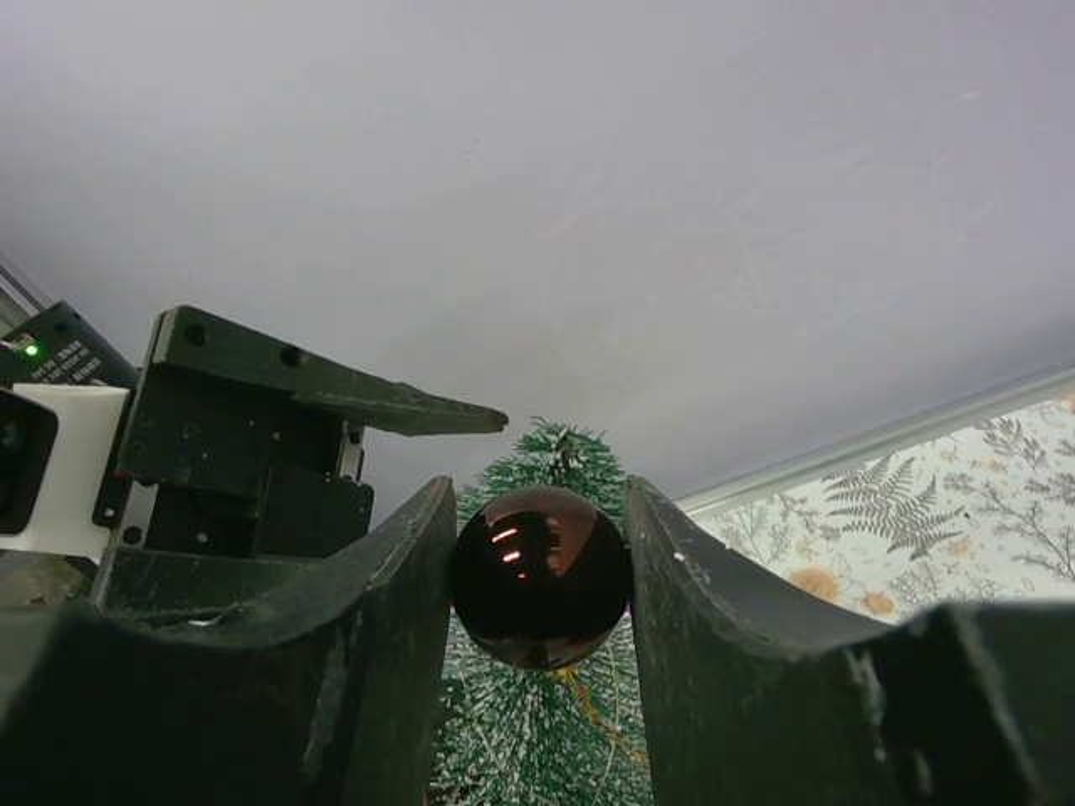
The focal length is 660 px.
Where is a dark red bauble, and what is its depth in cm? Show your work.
Pixel: (540, 566)
Endpoints: (476, 514), (603, 641)
Size in the image = √((603 - 476)² + (641 - 514)²) = 180 px
Physical size ≈ 3.5 cm
Depth = focal length × physical size / size in the image = 660 × 3.5 / 180 = 12.8 cm
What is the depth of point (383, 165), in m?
0.558
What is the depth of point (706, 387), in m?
0.691
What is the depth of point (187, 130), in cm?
54.0
